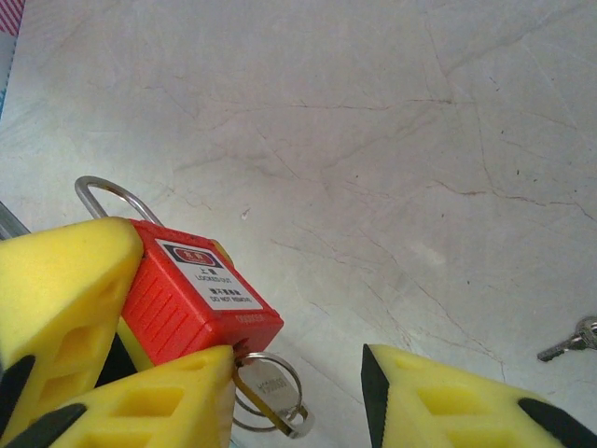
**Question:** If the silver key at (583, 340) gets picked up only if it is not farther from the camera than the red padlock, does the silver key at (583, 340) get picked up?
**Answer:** no

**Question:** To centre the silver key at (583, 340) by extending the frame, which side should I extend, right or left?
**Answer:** right

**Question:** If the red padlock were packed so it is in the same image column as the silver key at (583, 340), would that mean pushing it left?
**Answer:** no

